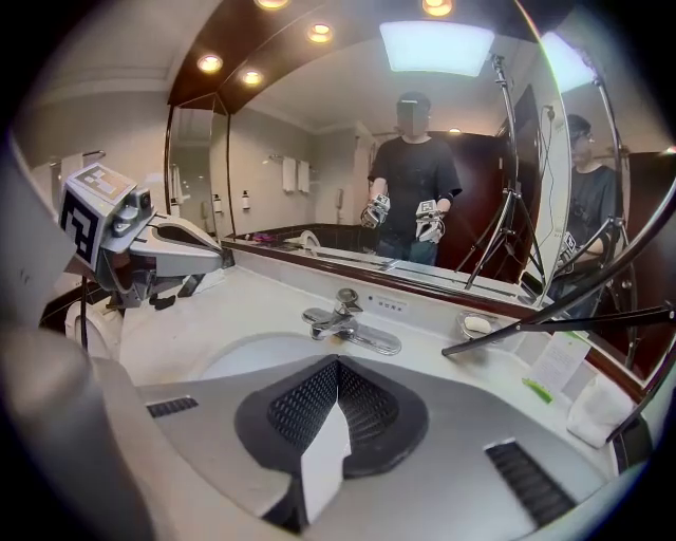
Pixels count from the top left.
[request] Can you tell me which is farther away, the spot at pixel (339, 285) or the spot at pixel (266, 142)?
[reply] The spot at pixel (266, 142)
[request] Say which is more distant from the camera: the spot at pixel (323, 132) or the spot at pixel (393, 209).
[reply] The spot at pixel (323, 132)
[request] whats closer to the camera the spot at pixel (407, 300) or the spot at pixel (333, 161)
[reply] The spot at pixel (407, 300)
